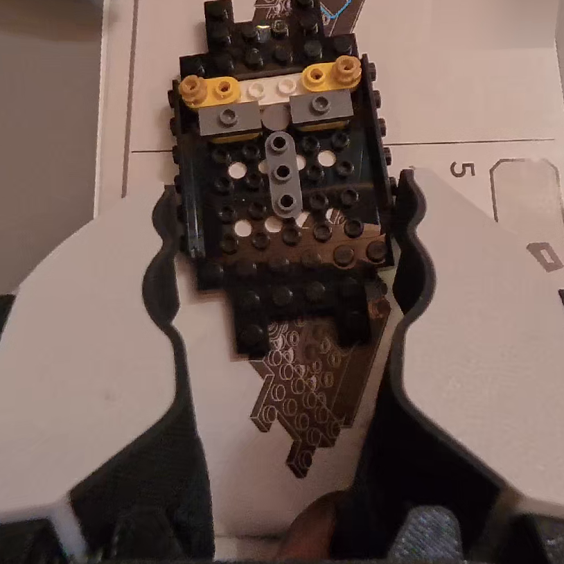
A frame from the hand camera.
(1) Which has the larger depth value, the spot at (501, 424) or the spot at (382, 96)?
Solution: the spot at (382, 96)
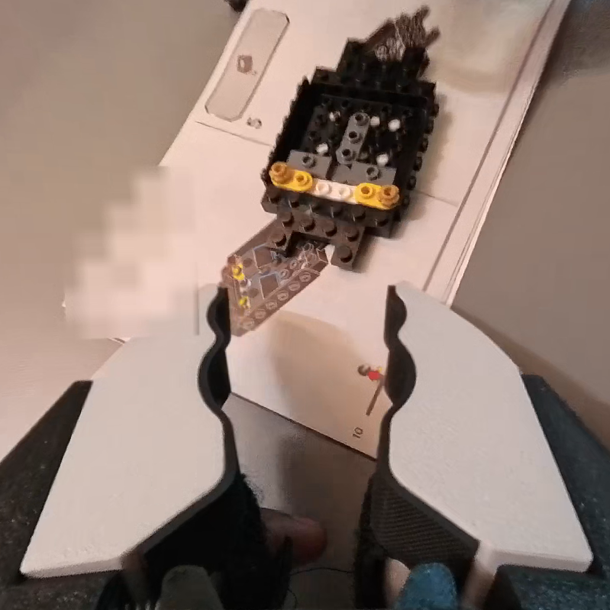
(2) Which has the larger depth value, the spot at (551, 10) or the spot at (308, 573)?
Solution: the spot at (551, 10)
